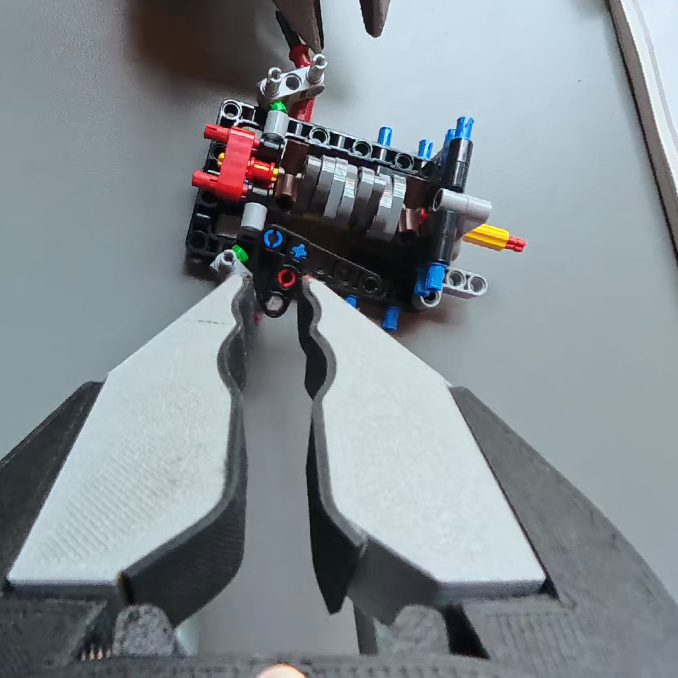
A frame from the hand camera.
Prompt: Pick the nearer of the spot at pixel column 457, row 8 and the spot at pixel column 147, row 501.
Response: the spot at pixel column 147, row 501

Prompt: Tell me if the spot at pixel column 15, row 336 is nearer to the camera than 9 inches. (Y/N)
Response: Y

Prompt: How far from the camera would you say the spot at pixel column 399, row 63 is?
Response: 8.2 inches

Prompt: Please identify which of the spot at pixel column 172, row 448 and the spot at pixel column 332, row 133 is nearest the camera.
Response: the spot at pixel column 172, row 448

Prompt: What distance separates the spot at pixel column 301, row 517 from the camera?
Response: 7.3 inches

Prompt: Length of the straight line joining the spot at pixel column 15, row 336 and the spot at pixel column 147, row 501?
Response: 5.1 inches

